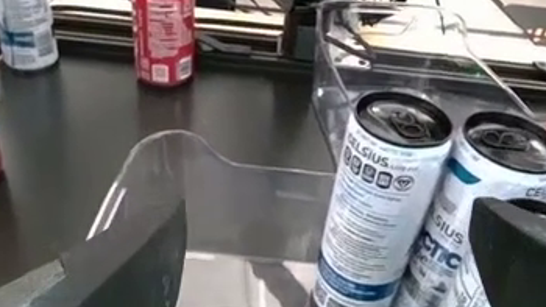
Point [506, 147] or point [253, 253], farther from camera?

point [253, 253]

What depth does the camera see point [5, 239] at?

about 38.3 cm

Can you measure point [169, 192] to point [214, 212]?

about 3.8 cm

40 cm — is point [485, 190] closer than that to the camera? Return a boolean.

true

What's the depth to point [214, 212]?

about 36.4 cm

From where this photo was taken, how far away is point [127, 91]?

about 55.6 cm

Give the depth of point [169, 192] relative to the camera.

about 34.4 cm

Between point [253, 253] and point [506, 147], how far is it?

about 20.2 cm

